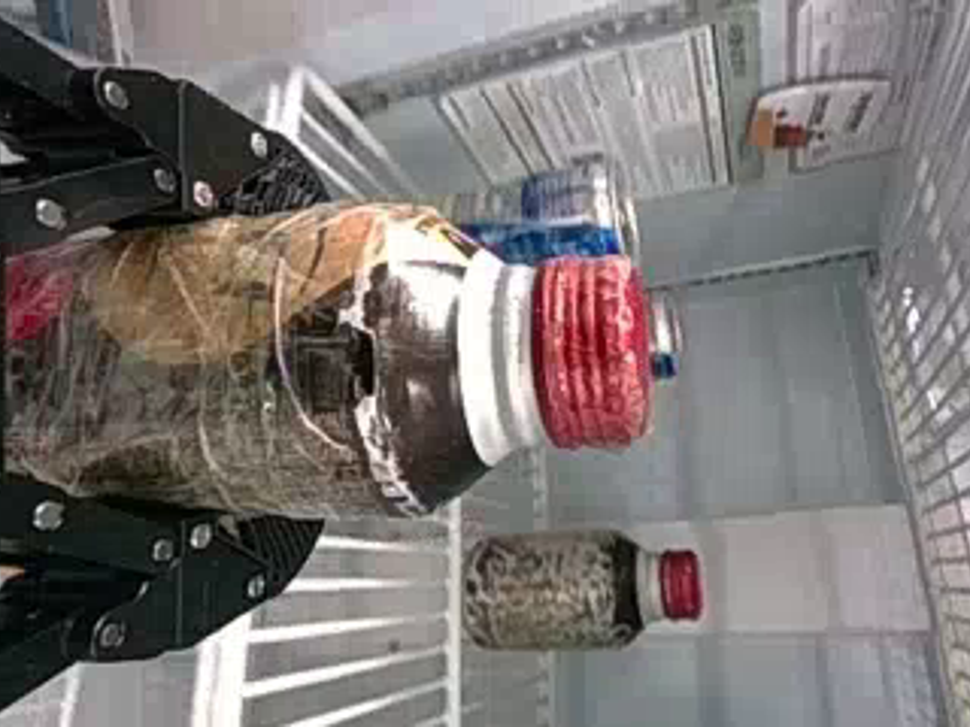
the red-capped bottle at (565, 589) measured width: 60 mm
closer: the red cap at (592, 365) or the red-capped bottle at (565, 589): the red cap
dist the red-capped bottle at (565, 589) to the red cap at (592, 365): 263 mm
